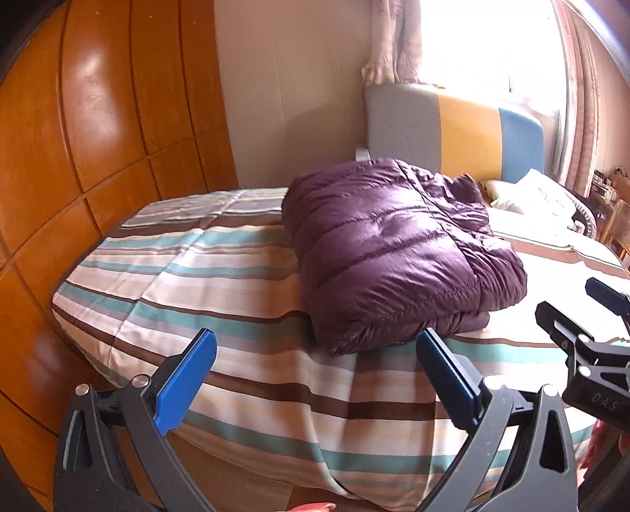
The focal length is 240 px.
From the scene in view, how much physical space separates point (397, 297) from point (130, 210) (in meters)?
1.051

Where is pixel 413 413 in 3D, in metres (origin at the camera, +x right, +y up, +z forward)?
(0.093, -0.142, 0.181)

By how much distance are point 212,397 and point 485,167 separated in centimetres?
143.3

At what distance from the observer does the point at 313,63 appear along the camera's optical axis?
1.091 meters

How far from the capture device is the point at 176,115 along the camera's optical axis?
932mm

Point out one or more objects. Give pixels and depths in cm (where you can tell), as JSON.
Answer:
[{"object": "striped bed", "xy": [205, 276], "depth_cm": 38.4}, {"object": "wooden wardrobe", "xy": [99, 138]}]

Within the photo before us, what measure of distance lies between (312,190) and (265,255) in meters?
0.138

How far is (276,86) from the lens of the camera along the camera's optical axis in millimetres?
1225

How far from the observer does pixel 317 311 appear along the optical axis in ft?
0.754

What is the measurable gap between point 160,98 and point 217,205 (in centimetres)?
79.5

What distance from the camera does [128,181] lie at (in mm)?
745

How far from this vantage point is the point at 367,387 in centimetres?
21.2

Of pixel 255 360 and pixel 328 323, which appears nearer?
pixel 328 323

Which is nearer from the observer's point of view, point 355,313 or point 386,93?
point 355,313

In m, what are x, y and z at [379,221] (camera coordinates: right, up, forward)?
(0.072, 0.044, 0.258)

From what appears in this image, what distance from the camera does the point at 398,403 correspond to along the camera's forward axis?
7.61 inches

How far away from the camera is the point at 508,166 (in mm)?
933

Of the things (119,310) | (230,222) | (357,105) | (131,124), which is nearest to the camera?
(119,310)
